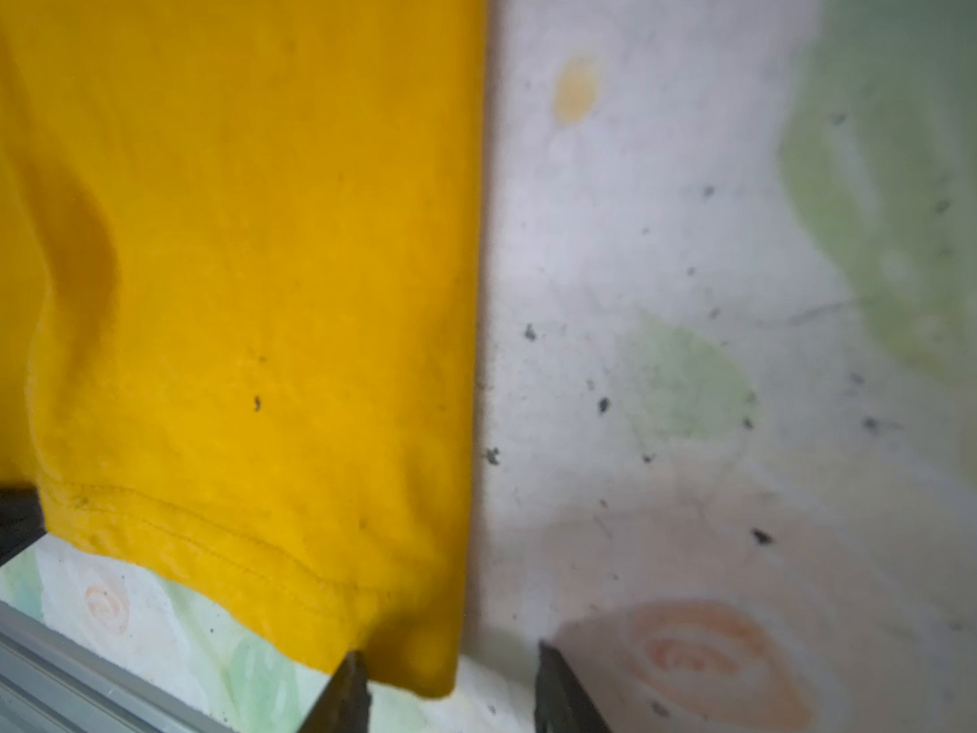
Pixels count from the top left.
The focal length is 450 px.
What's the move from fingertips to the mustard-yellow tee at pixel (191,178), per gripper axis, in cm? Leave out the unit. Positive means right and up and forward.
[-5.4, 8.7, 4.6]
